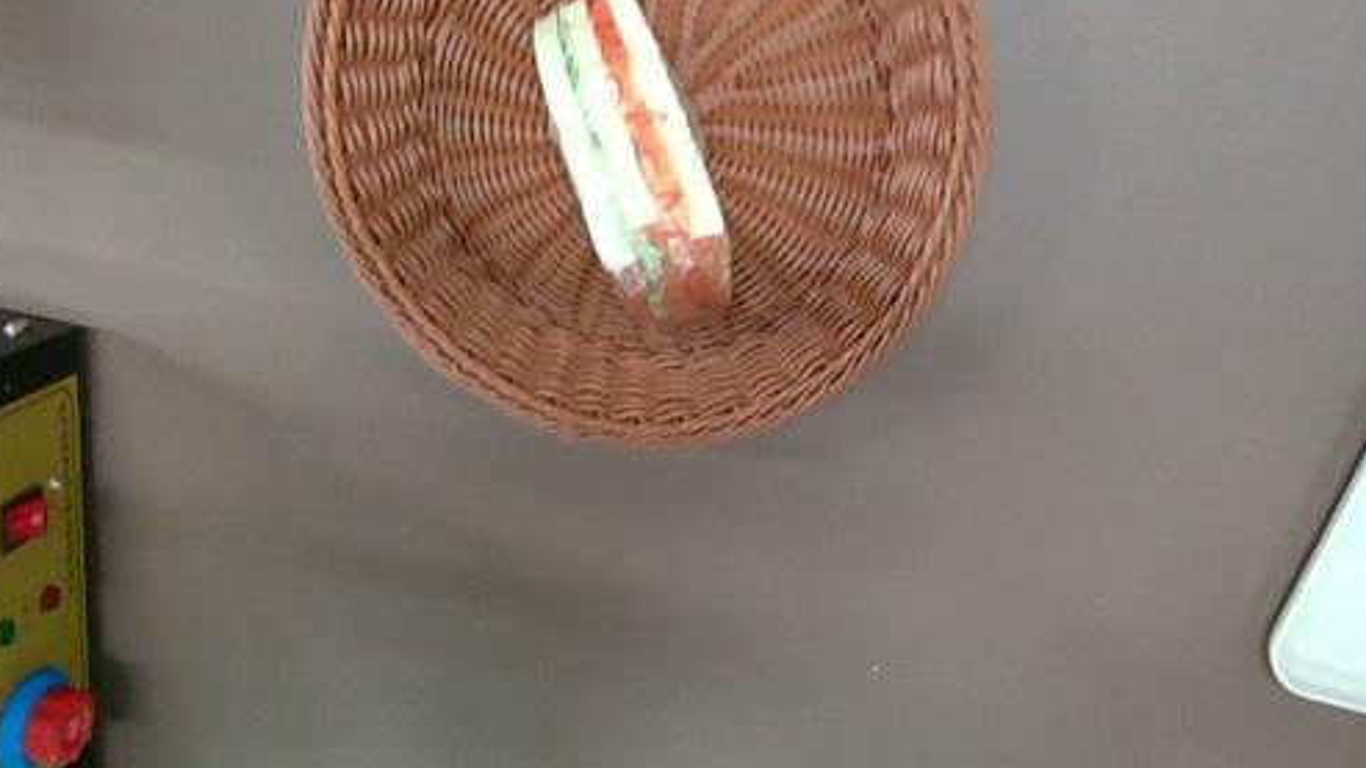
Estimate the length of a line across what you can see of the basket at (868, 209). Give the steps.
Physical size ~ 29.1 cm
Edge pixels: (306, 120), (987, 120)
Apparent size = 987 - 306 = 681 px
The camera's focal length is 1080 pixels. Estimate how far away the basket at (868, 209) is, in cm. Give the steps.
Depth = focal length * physical size / apparent size = 1080 * 29.1 / 681 = 46.1 cm
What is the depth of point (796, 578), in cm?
59.9
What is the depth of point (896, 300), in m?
0.49
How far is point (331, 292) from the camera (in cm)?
54.5
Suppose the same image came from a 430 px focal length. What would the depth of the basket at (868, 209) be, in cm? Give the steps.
Depth = focal length * physical size / apparent size = 430 * 29.1 / 681 = 18.4 cm
